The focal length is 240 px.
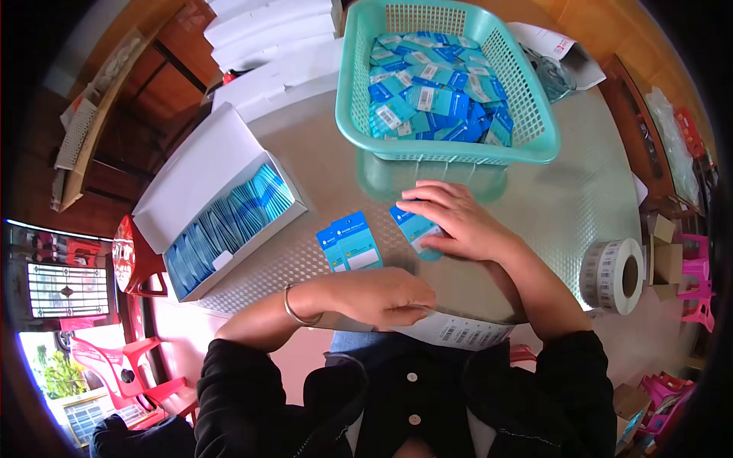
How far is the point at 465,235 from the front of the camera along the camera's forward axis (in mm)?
267

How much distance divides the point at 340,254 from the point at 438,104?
0.865ft

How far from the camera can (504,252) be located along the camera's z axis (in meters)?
0.252

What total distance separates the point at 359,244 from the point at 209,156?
26.2cm

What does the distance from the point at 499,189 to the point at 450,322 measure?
26.9 cm

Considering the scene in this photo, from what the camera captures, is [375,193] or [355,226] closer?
[355,226]

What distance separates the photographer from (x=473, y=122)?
0.289 meters

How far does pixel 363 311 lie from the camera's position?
0.229m

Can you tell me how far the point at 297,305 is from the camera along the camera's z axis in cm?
24.3

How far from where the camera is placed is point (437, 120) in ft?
0.980

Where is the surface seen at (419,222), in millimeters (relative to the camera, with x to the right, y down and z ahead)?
(72, -22, 320)

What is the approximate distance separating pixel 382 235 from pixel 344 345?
8.94 inches

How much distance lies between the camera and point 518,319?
321 millimetres

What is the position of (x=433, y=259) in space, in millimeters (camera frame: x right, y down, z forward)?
(91, 30, 317)

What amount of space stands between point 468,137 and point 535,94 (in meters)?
0.141

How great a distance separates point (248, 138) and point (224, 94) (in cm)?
17.6

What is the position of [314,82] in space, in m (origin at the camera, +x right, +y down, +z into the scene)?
(-0.086, -0.250, 0.311)

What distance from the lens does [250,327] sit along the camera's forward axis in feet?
0.823

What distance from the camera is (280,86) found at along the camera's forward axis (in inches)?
12.21
